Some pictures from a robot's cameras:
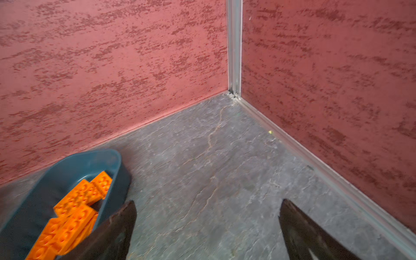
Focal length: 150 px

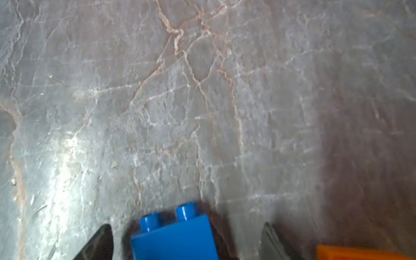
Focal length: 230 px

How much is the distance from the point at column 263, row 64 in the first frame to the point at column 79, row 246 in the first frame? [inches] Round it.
18 inches
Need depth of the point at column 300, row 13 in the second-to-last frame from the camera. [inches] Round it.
11 inches
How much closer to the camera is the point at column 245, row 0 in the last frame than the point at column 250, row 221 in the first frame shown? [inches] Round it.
5 inches
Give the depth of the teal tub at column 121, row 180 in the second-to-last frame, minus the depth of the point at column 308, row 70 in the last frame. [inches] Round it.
6 inches
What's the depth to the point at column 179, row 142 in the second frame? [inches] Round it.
4 inches
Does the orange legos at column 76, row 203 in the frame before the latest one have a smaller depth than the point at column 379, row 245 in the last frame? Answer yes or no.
no
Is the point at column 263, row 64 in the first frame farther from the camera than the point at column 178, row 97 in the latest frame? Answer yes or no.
yes
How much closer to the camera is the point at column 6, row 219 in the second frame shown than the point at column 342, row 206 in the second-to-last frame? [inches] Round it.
5 inches
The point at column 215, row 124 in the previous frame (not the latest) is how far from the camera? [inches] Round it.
16 inches
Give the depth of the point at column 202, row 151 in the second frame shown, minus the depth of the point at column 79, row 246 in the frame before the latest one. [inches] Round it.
2 inches
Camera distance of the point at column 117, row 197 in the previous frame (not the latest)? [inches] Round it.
11 inches
